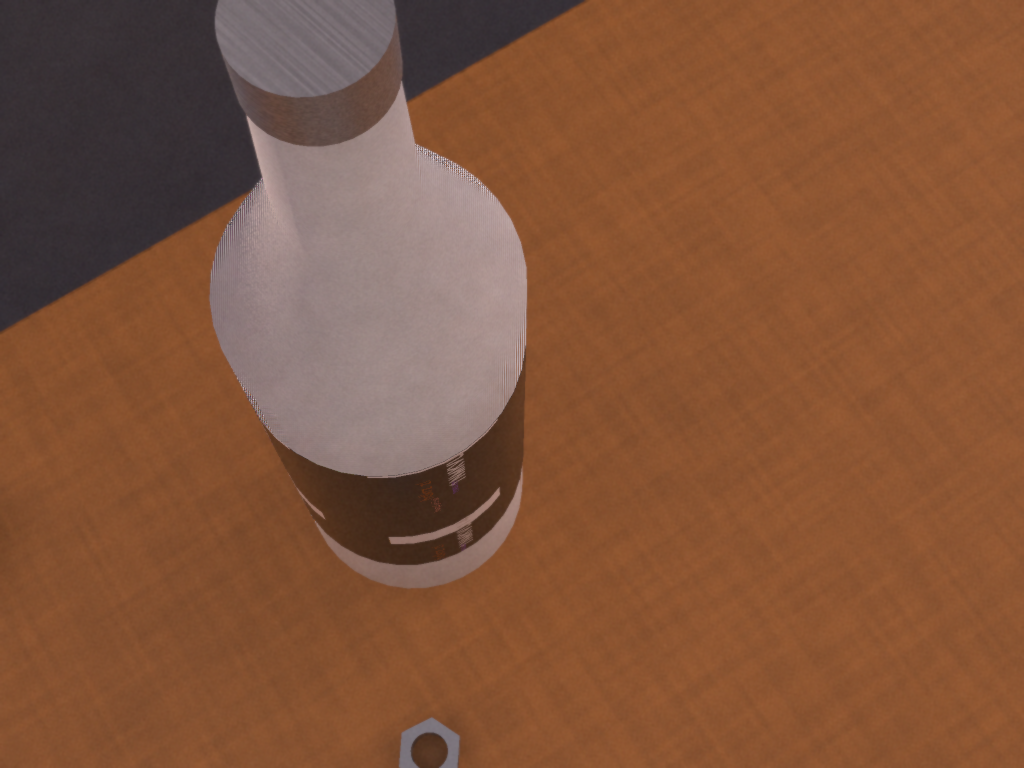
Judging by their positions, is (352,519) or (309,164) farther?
(352,519)

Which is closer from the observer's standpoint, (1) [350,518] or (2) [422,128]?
(1) [350,518]

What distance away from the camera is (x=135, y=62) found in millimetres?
936

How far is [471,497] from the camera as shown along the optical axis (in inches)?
16.85

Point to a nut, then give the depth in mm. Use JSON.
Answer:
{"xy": [424, 731], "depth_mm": 494}

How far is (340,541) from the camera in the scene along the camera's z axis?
47.6 centimetres

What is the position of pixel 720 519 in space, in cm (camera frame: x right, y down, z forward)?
(7.4, 4.8, 52.8)

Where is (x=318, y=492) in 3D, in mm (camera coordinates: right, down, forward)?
(-54, 30, 415)

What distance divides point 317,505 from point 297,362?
117 millimetres

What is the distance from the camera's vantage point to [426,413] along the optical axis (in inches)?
13.47

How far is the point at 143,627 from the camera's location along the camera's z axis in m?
0.516

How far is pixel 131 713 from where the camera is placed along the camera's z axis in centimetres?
50.6

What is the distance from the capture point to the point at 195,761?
0.501 m

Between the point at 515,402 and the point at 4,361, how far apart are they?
0.240 meters

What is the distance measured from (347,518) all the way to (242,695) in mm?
111

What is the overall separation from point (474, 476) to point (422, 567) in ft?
0.284

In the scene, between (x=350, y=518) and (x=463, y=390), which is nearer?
(x=463, y=390)

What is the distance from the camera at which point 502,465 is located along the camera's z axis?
16.94 inches
